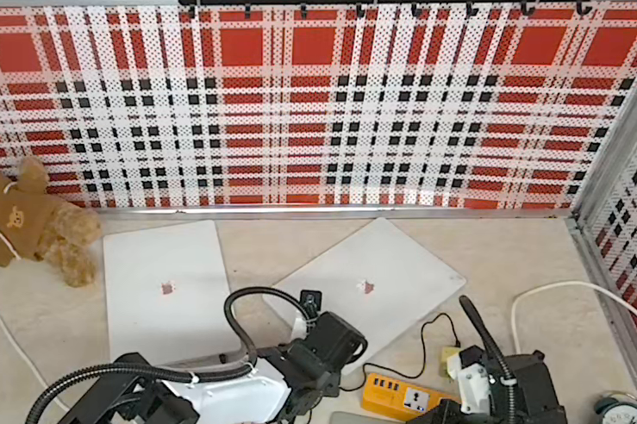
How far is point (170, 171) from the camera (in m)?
1.227
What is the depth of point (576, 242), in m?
1.216
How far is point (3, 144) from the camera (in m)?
1.150
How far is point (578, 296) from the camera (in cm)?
111.0
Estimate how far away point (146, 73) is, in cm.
104.6
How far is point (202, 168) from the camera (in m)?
1.219
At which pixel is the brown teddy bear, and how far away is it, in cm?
(19, 215), 111.7 cm
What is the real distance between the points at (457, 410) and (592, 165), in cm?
67.8
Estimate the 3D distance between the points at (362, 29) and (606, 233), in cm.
62.9
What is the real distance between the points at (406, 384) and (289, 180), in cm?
49.0
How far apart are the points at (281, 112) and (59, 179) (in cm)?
44.8
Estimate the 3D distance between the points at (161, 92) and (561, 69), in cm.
66.9
